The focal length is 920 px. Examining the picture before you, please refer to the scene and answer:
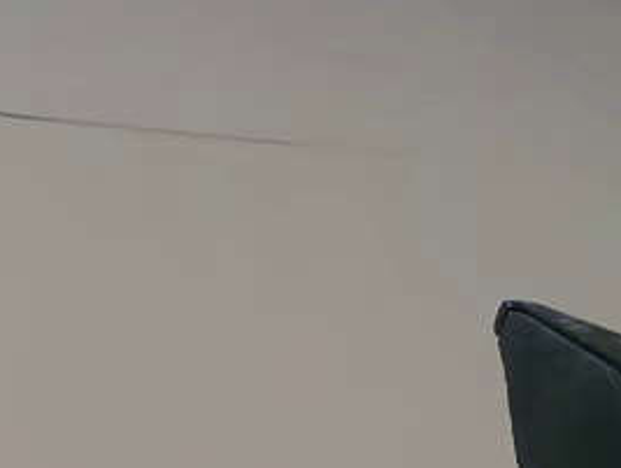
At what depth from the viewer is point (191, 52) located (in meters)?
0.552

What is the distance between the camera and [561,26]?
700 millimetres

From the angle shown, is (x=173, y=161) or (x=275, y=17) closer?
(x=173, y=161)

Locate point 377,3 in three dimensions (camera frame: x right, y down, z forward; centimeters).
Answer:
(4.7, -17.0, 70.0)

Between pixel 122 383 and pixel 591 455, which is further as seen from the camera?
pixel 122 383

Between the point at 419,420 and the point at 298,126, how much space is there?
8.87 inches

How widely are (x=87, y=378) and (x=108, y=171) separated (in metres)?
0.148

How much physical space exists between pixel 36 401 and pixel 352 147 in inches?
9.40

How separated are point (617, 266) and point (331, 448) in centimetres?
17.2

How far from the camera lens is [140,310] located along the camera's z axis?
0.303 m

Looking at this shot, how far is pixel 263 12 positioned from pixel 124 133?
9.69 inches

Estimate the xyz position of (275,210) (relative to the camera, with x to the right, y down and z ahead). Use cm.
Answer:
(-1.5, -1.0, 38.1)

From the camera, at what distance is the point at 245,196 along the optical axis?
1.282ft

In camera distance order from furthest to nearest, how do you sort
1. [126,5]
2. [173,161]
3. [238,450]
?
[126,5], [173,161], [238,450]

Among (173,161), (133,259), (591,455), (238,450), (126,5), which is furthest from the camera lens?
(126,5)

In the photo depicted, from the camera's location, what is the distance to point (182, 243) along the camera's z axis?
0.347 meters

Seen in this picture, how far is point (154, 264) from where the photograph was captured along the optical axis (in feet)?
1.083

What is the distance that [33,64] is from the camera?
0.499 metres

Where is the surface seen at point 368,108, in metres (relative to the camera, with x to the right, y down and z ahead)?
(0.029, -0.067, 0.502)

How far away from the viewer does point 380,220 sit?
38.7 cm

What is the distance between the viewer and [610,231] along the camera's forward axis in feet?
1.331

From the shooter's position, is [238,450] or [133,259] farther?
[133,259]

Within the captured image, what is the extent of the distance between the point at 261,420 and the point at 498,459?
67 mm
